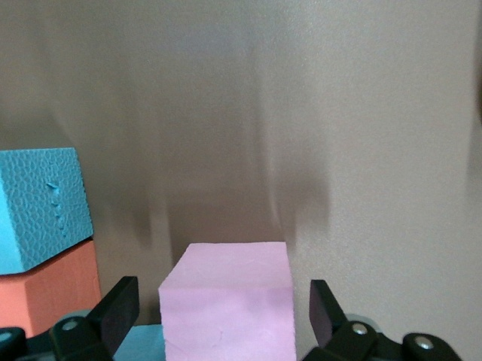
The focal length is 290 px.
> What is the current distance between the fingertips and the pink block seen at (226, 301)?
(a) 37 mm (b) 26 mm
a
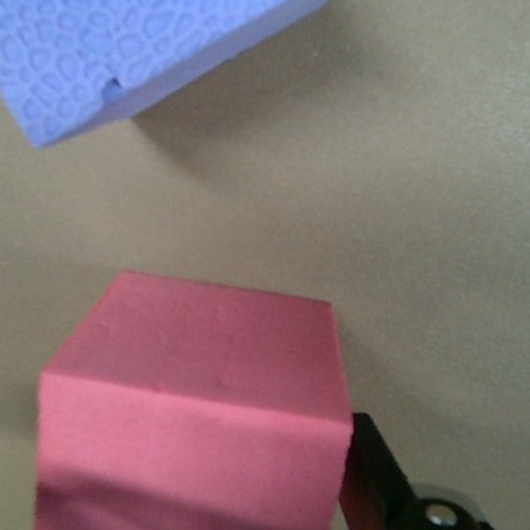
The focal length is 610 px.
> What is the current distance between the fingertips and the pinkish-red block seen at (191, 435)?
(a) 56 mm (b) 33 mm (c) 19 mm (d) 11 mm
a
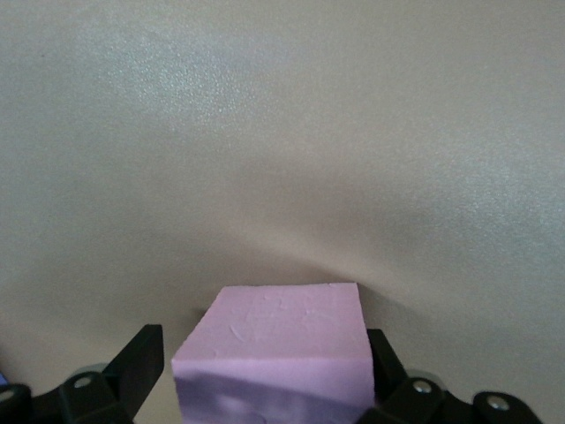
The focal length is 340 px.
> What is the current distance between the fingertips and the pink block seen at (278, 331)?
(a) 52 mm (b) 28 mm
a
